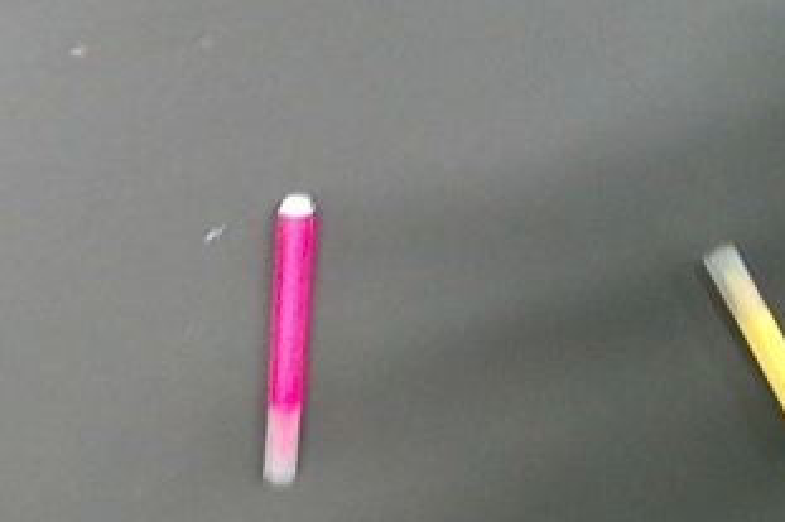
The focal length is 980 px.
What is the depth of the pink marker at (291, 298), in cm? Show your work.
Real size ~ 14.1 cm
Endpoints: (282, 485), (297, 193)
Size in pixels = sqrt((297 - 282)**2 + (485 - 193)**2) = 292 px
Depth = focal length * real size / size in pixels = 980 * 14.1 / 292 = 47.3 cm
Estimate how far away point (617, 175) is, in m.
0.45
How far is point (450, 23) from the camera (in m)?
0.43
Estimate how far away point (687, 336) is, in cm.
47.4
